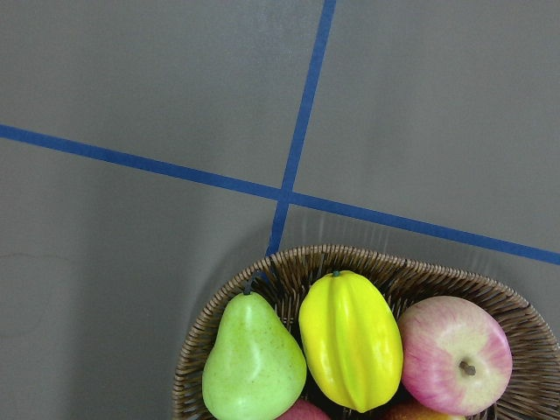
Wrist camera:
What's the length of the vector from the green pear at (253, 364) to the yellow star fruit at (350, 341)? 6.8 cm
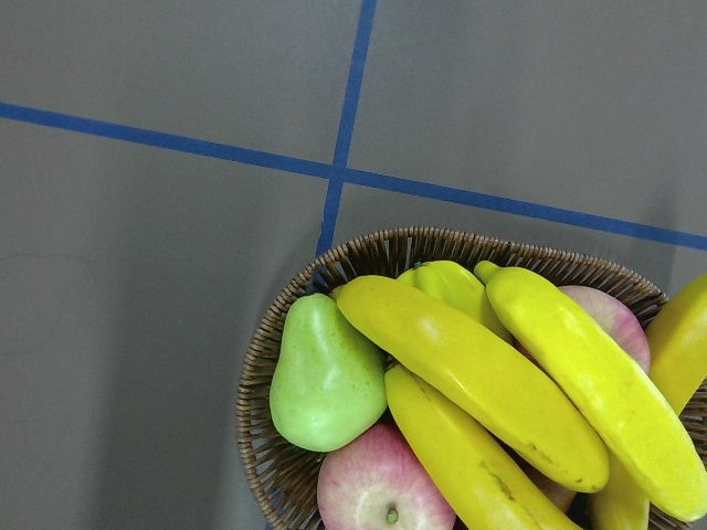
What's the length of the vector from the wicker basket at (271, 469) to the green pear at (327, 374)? 8.6 cm
